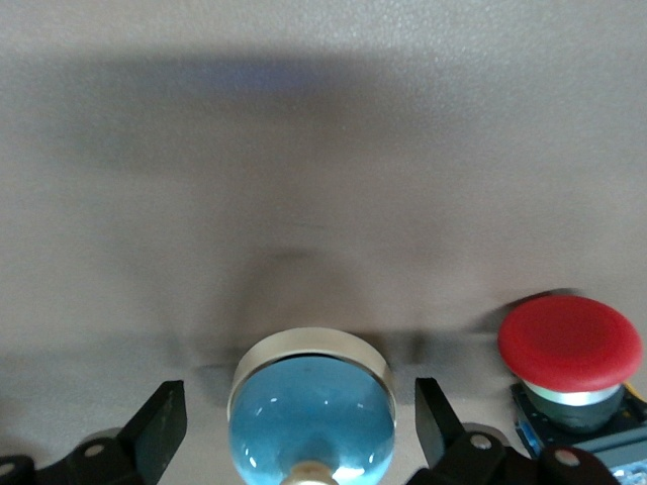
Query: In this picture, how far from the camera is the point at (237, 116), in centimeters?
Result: Roughly 11.1 centimeters.
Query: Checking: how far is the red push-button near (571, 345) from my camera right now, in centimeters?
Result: 11.4 centimeters, roughly.
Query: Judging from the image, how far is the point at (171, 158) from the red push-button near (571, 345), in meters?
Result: Roughly 0.131 meters in a straight line.
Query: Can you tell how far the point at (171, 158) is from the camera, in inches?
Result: The point at (171, 158) sits about 4.6 inches away.
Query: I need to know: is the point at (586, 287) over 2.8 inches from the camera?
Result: yep
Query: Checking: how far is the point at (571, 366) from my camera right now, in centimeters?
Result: The depth is 11.0 centimeters.
